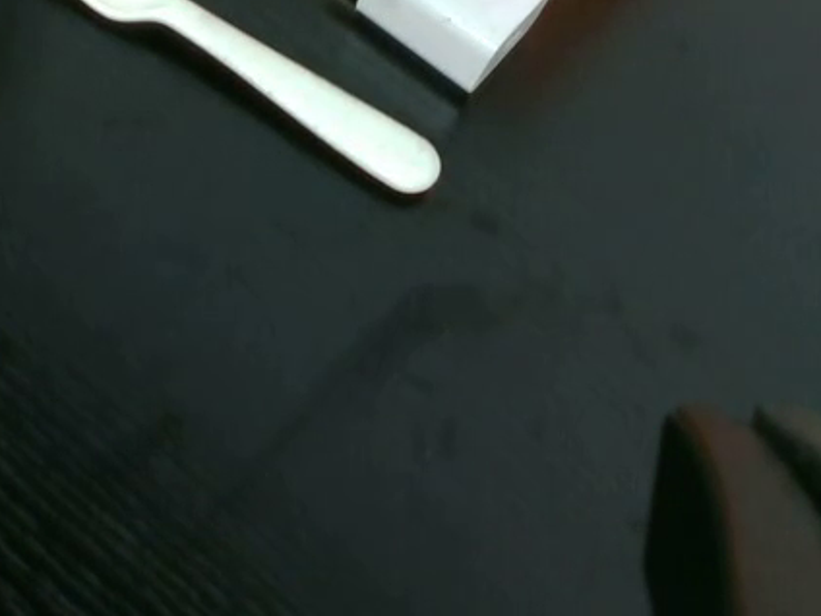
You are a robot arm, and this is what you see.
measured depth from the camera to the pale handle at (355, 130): 39.0cm
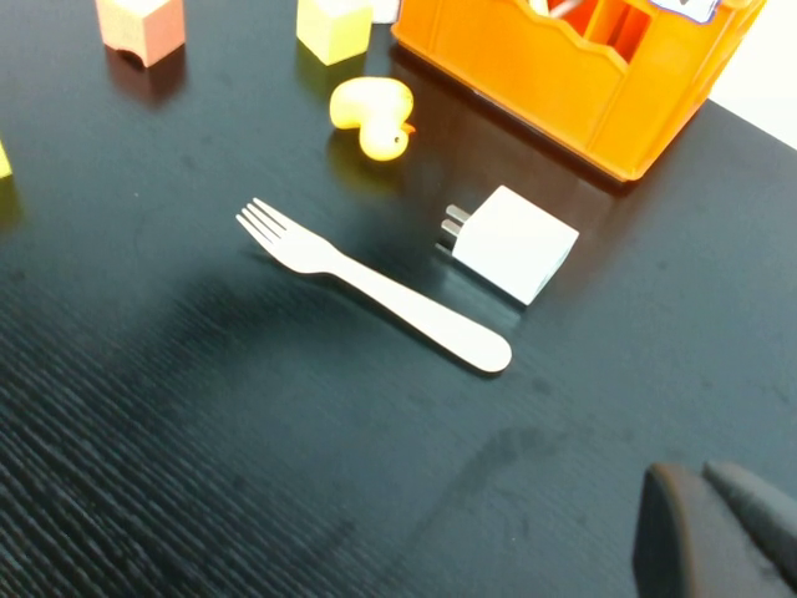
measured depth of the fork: 40.8cm
